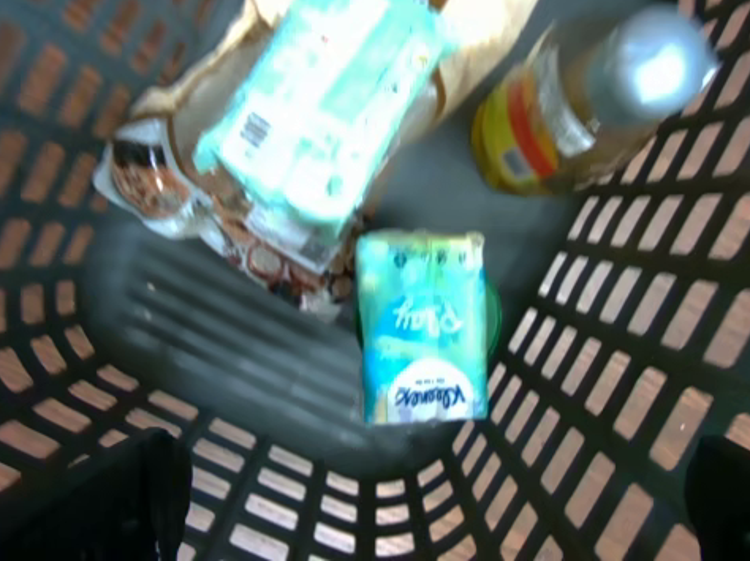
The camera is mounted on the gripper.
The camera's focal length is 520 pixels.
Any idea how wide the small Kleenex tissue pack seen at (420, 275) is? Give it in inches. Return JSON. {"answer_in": 1.9}
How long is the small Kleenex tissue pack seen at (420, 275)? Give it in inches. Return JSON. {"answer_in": 2.9}
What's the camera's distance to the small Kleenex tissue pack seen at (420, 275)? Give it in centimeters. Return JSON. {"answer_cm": 19.8}
